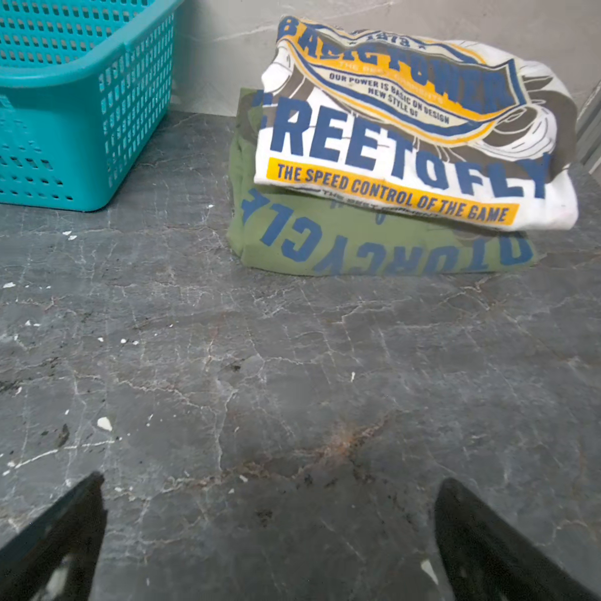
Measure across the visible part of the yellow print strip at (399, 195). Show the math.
Actual size ≈ 15.2 cm
Edge pixels: (267, 170), (515, 217)
Apparent size = √((515 - 267)² + (217 - 170)²) = 252 px
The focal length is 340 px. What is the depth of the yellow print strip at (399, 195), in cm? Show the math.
Distance from the camera = focal length · actual size / apparent size = 340 · 15.2 / 252 = 20.5 cm
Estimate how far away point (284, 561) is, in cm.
14.0
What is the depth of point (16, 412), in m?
0.170
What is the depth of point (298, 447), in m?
0.167
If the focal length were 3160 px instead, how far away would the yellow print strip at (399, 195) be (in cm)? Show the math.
Distance from the camera = focal length · actual size / apparent size = 3160 · 15.2 / 252 = 190.6 cm
